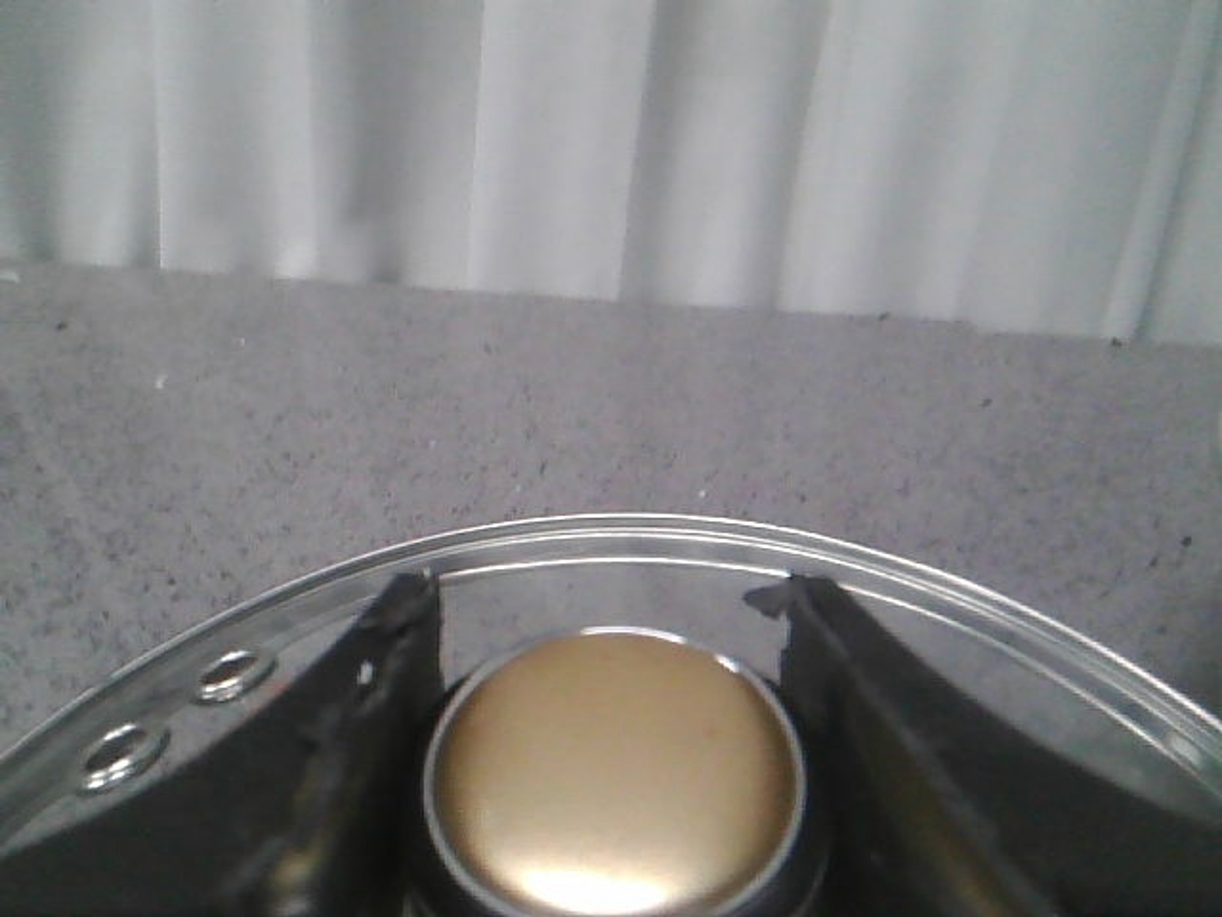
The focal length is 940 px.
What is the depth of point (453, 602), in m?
0.272
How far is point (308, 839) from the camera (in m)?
0.074
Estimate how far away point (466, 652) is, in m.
0.260
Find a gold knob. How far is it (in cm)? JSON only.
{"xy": [611, 774], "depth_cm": 9.3}
